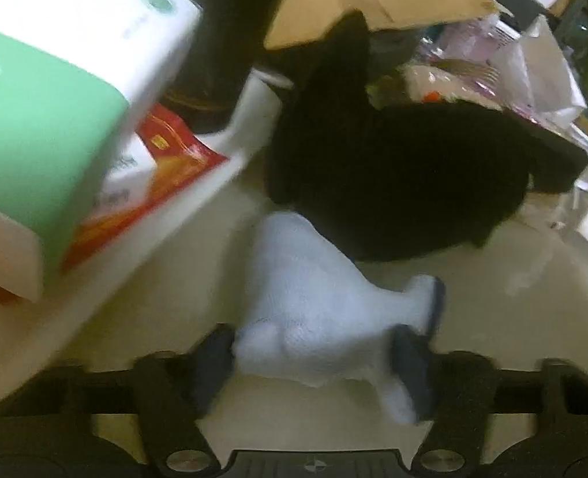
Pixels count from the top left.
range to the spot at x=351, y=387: 19 centimeters
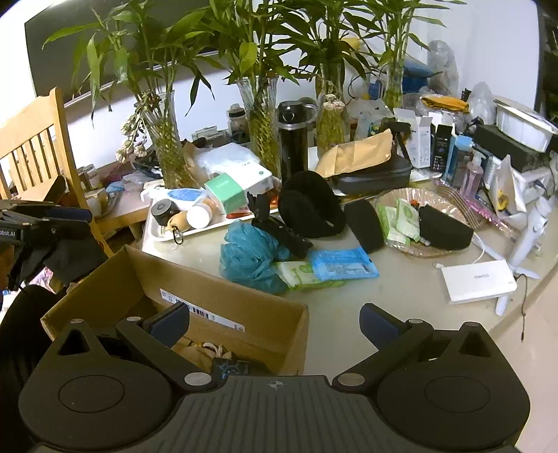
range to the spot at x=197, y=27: 40 centimeters
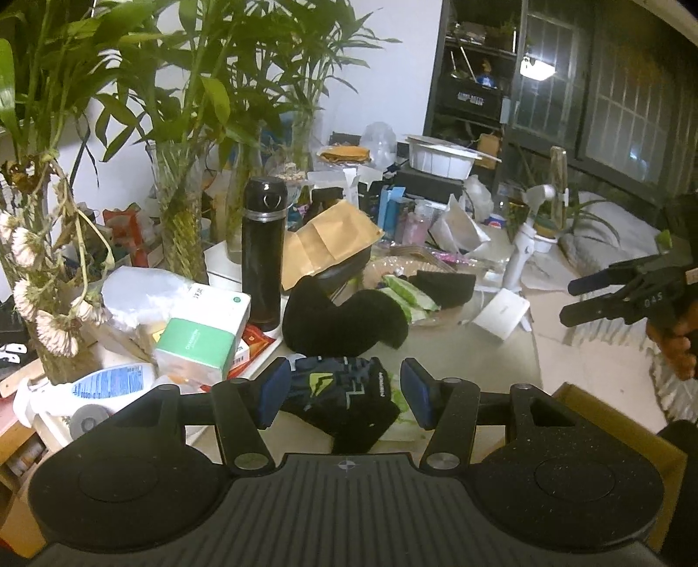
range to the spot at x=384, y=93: 132 centimeters
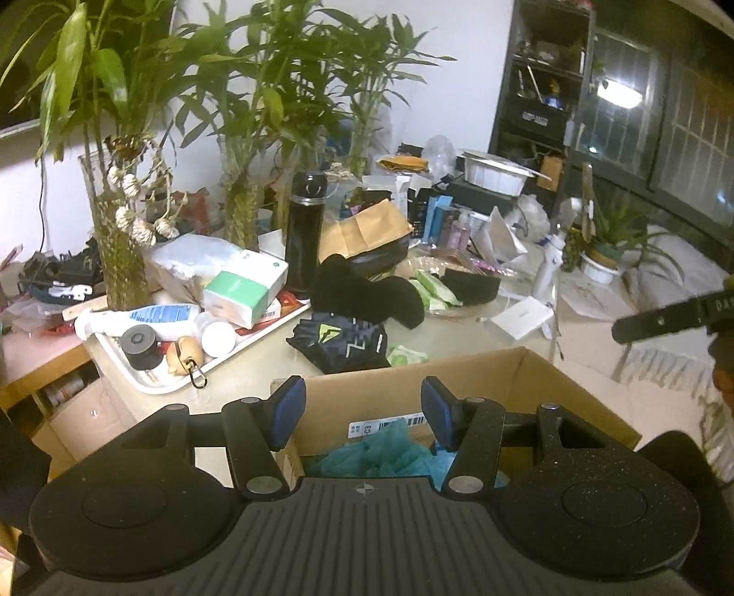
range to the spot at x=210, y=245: 60 centimeters
